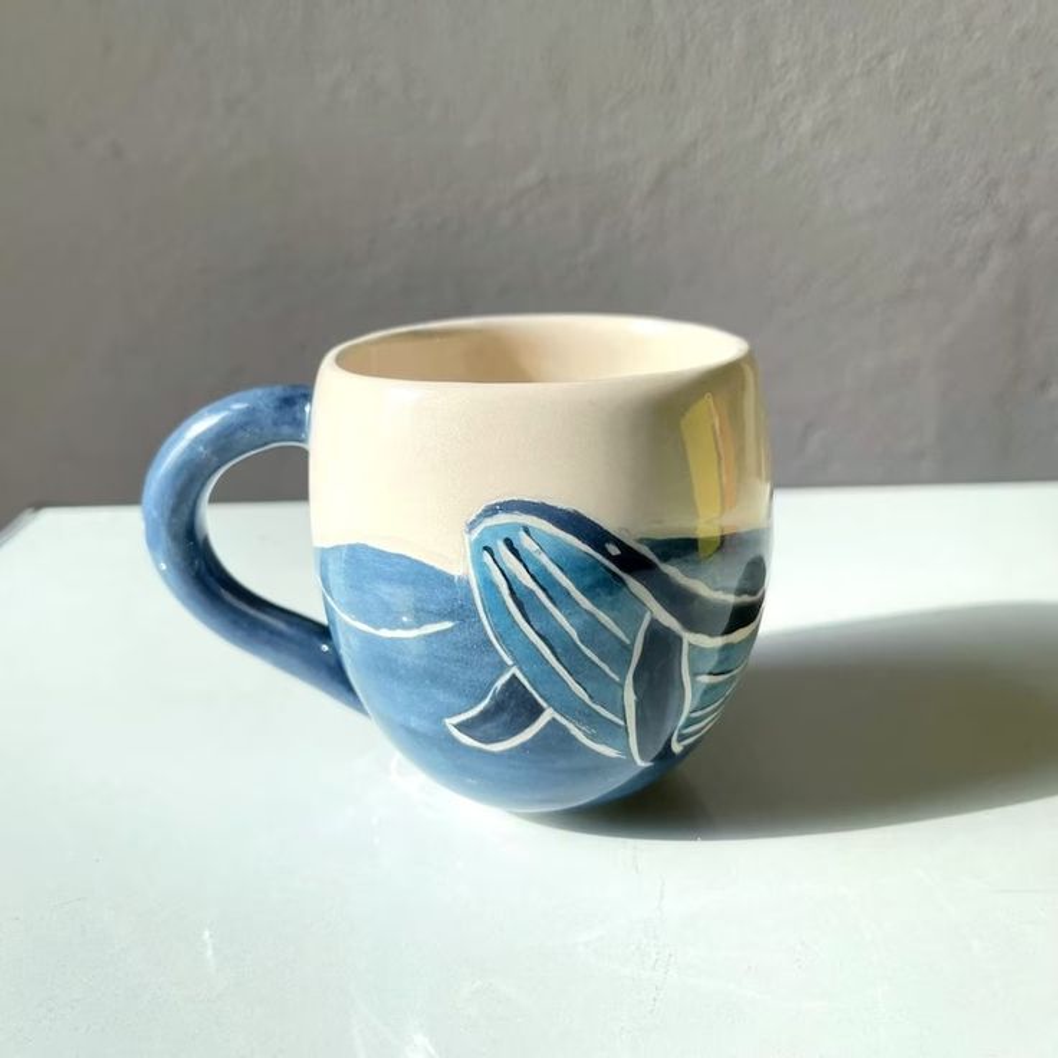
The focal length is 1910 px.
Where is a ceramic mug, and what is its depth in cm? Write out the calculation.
Position in the image: (506, 544)
Endpoints: (144, 505), (765, 569)
Apparent size = √((765 − 144)² + (569 − 505)²) = 624 px
Real size ≈ 11.2 cm
Distance from the camera = focal length × real size / apparent size = 1910 × 11.2 / 624 = 34.3 cm
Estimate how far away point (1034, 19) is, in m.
0.55
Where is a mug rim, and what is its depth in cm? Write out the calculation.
Position in the image: (638, 325)
Endpoints: (324, 360), (751, 347)
Apparent size = √((751 − 324)² + (360 − 347)²) = 427 px
Real size ≈ 8.7 cm
Distance from the camera = focal length × real size / apparent size = 1910 × 8.7 / 427 = 38.9 cm
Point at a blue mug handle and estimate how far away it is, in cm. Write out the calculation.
Position in the image: (194, 546)
Endpoints: (203, 408), (283, 670)
Apparent size = √((283 − 203)² + (670 − 408)²) = 274 px
Real size ≈ 5.4 cm
Distance from the camera = focal length × real size / apparent size = 1910 × 5.4 / 274 = 37.6 cm
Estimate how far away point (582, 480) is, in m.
0.33
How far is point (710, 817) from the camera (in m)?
0.37
